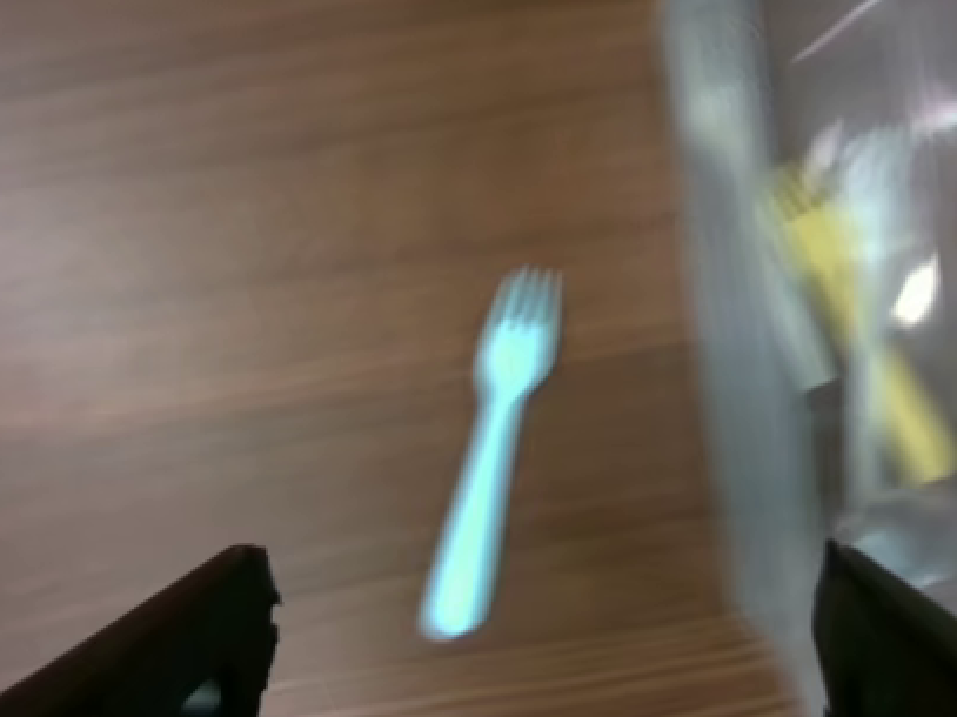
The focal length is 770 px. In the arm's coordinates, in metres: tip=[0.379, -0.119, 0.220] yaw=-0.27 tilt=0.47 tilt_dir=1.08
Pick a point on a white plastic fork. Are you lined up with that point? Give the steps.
White plastic fork: at (518, 337)
Spot straight below the gripper: (484, 391)
Error right in the image ≈ 0.014 m
Error up in the image ≈ 0.024 m
Image right, in the arm's axes = (cos(yaw), sin(yaw)) = (cos(-0.27), sin(-0.27)) = (0.964, -0.267)
Image up, in the arm's axes = (-sin(yaw), cos(yaw)) = (0.267, 0.964)
Move = error right × image right + error up × image up = 0.014 × (0.964, -0.267) + 0.024 × (0.267, 0.964) = (0.020, 0.019) m
Goal = tip + move = (0.379, -0.119) + (0.020, 0.019) = (0.399, -0.100) m
Distance to move = √(0.020² + 0.019²) = 0.028 m
Lined up (within 0.02 m)? 0.028 ≥ 0.02, so no
